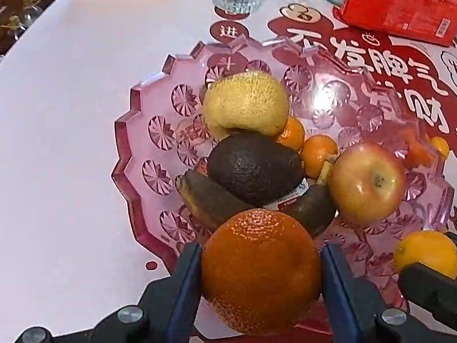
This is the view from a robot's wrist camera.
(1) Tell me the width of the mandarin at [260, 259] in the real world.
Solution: 41 millimetres
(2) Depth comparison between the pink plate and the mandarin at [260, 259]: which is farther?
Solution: the pink plate
